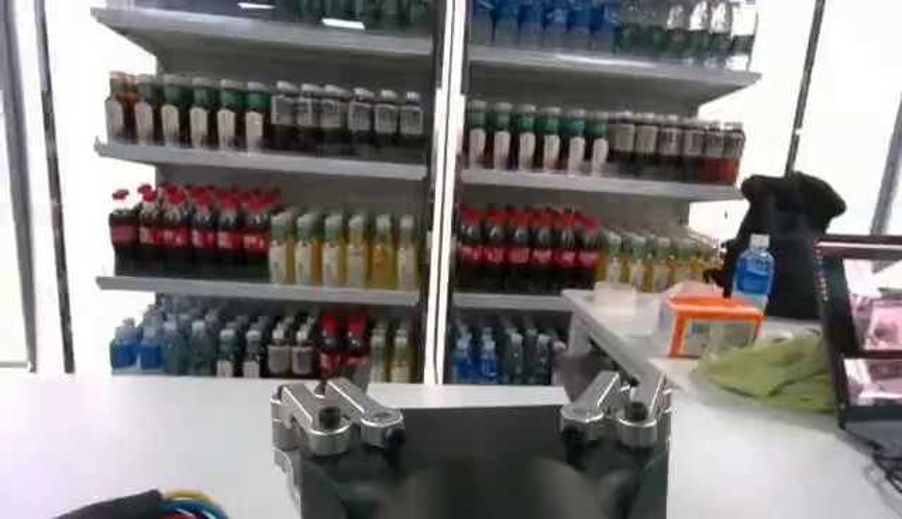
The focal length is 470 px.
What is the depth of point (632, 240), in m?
1.398
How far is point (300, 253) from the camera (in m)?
1.318
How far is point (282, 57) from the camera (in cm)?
142.1
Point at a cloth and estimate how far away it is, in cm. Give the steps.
Location: (775, 371)
Edge pixels: (759, 340), (768, 404)
Apparent size = sqrt((768 - 759)^2 + (404 - 340)^2) = 65 px
Real size: about 9.0 cm
Depth = focal length * real size / apparent size = 470 * 9.0 / 65 = 65.1 cm
